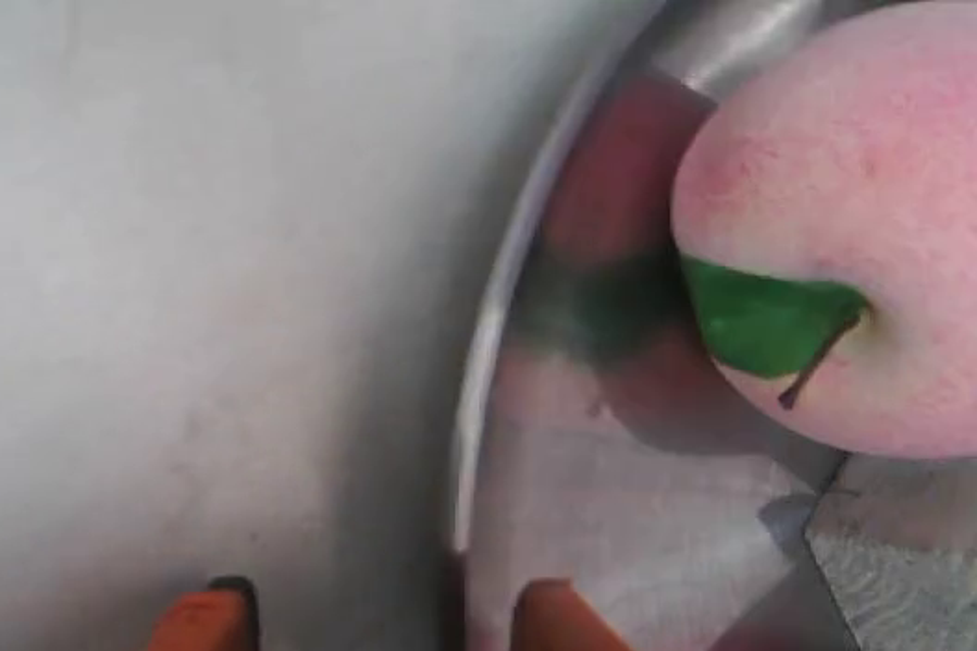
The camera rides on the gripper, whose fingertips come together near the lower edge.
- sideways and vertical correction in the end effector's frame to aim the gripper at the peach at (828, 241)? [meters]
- right: 0.056 m, up: 0.050 m
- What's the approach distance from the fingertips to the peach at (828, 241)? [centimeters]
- 1.7 cm
